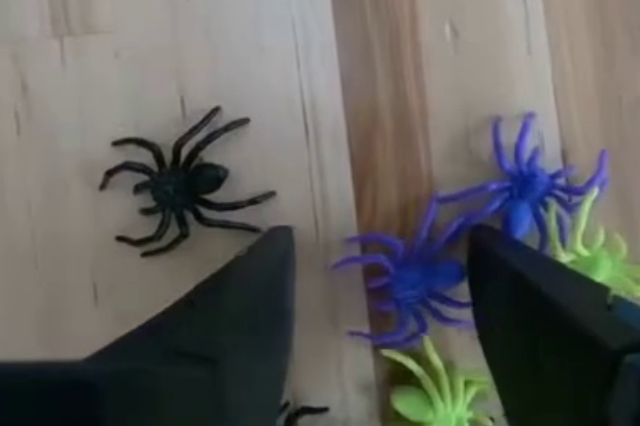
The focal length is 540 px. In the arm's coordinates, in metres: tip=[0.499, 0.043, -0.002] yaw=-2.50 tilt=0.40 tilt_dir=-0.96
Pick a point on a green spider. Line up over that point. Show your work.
Green spider: at (433, 405)
Spot straight below the gripper: (389, 246)
Gap right in the image ≈ 0.009 m
Gap up in the image ≈ -0.032 m
Image right, in the arm's axes = (cos(yaw), sin(yaw)) = (cos(-2.50), sin(-2.50)) = (-0.801, -0.598)
Image up, in the arm's axes = (-sin(yaw), cos(yaw)) = (0.598, -0.801)
Move = gap right * image right + gap up * image up = 0.009 * (-0.801, -0.598) + (-0.032) * (0.598, -0.801) = (-0.026, 0.020) m
New position = tip + move = (0.499, 0.043) + (-0.026, 0.020) = (0.473, 0.063) m
Length of the move = sqrt((-0.026)^2 + 0.020^2) = 0.033 m
Lined up before moving (within 0.02 m)? 0.033 >= 0.02, so no
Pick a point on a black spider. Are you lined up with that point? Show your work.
Black spider: at (184, 179)
Spot straight below the gripper: (389, 246)
Gap right in the image ≈ -0.042 m
Gap up in the image ≈ 0.014 m
Image right, in the arm's axes = (cos(yaw), sin(yaw)) = (cos(-2.50), sin(-2.50)) = (-0.801, -0.598)
Image up, in the arm's axes = (-sin(yaw), cos(yaw)) = (0.598, -0.801)
Move = gap right * image right + gap up * image up = -0.042 * (-0.801, -0.598) + 0.014 * (0.598, -0.801) = (0.042, 0.014) m
New position = tip + move = (0.499, 0.043) + (0.042, 0.014) = (0.541, 0.057) m
Length of the move = sqrt(0.042^2 + 0.014^2) = 0.044 m
Lined up (within 0.02 m)? 0.044 >= 0.02, so no
